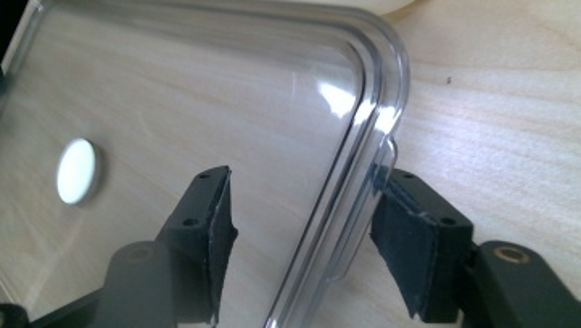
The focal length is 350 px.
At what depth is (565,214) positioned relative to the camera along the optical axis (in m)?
0.090

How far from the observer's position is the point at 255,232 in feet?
0.418

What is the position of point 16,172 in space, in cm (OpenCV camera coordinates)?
(-18.5, 0.6, 22.5)

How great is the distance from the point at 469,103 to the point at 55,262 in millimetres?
209

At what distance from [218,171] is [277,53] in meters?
0.065

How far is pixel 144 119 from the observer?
0.172m

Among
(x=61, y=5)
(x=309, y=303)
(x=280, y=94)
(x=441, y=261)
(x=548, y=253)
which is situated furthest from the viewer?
(x=61, y=5)

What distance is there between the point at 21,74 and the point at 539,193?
1.053ft

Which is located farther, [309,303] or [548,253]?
[309,303]

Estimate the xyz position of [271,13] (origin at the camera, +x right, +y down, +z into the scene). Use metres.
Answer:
(-0.008, -0.062, 0.144)

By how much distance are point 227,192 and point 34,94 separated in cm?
22.6

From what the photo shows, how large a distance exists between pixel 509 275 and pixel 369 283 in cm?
5.1

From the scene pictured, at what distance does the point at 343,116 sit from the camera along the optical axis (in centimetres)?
12.1

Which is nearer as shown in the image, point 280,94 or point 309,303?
point 309,303

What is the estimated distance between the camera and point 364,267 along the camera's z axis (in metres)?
0.109

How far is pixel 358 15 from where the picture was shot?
0.123m

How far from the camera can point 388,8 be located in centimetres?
11.9

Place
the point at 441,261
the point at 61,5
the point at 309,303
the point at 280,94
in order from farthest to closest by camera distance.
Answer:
the point at 61,5 > the point at 280,94 > the point at 309,303 > the point at 441,261

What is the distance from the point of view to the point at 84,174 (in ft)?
0.587

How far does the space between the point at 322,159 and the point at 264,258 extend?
4.0cm

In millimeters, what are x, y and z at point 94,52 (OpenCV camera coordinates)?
(-120, -69, 208)

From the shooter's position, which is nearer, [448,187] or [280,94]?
[448,187]

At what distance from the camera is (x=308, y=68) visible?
0.131 metres
